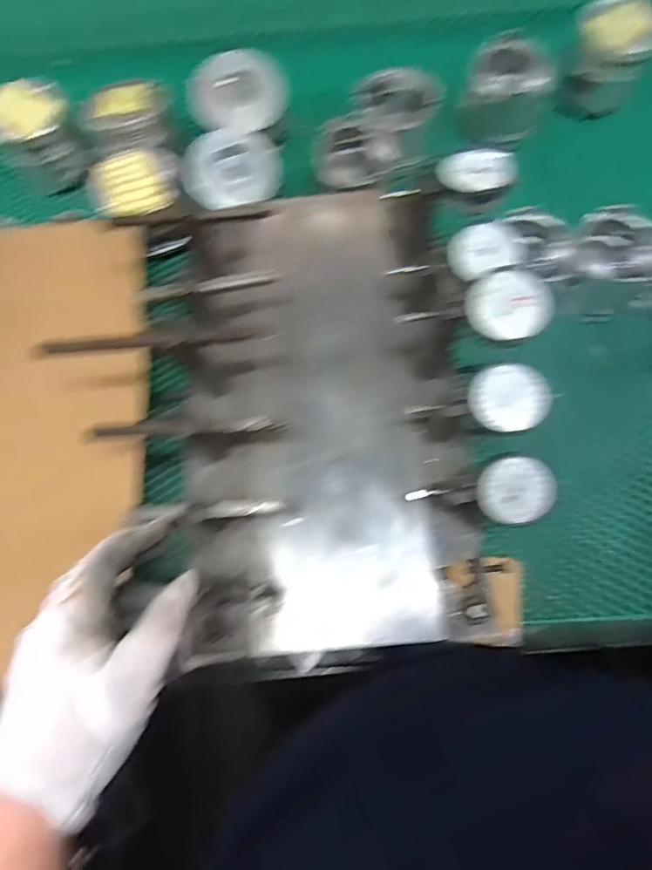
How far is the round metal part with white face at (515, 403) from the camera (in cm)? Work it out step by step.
Opposite edges: (467, 398), (552, 398)
Physical size ≈ 6.3 cm
Size in the image = 552 - 467 = 85 px
Focal length ≈ 500 px
Depth = focal length × physical size / size in the image = 500 × 6.3 / 85 = 37.1 cm
